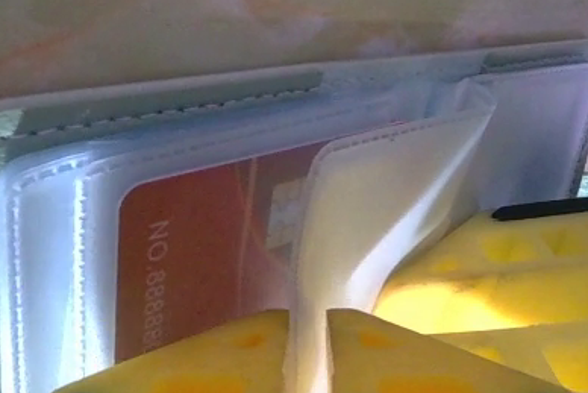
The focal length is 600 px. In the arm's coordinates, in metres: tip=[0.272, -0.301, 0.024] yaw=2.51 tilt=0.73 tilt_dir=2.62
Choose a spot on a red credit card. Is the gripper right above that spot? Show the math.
Red credit card: at (197, 237)
Spot straight below the gripper: (301, 294)
Offset right in the image ≈ -0.017 m
Offset up in the image ≈ 0.018 m
Image right, in the arm's axes = (cos(yaw), sin(yaw)) = (cos(2.51), sin(2.51)) = (-0.807, 0.590)
Image up, in the arm's axes = (-sin(yaw), cos(yaw)) = (-0.590, -0.807)
Move = offset right · image right + offset up · image up = -0.017 · (-0.807, 0.590) + 0.018 · (-0.590, -0.807) = (0.003, -0.025) m
Target = tip + move = (0.272, -0.301) + (0.003, -0.025) = (0.275, -0.326) m
Distance to move = √(0.003² + (-0.025)²) = 0.025 m
Lined up (within 0.02 m)? 0.025 ≥ 0.02, so no
